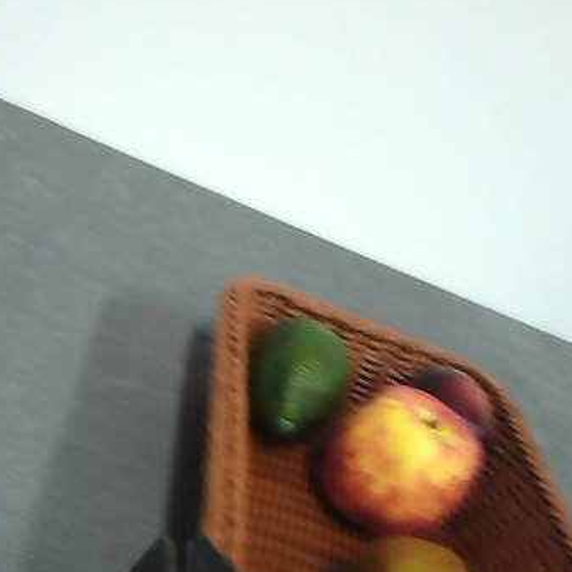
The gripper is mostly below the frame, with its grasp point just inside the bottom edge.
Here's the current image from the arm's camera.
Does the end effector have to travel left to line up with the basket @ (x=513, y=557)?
No.
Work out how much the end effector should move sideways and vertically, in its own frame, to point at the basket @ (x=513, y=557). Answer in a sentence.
Move the gripper 16.6 cm to the right and 15.2 cm down.
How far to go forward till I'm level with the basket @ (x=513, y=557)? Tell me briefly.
Something like 22.9 cm.
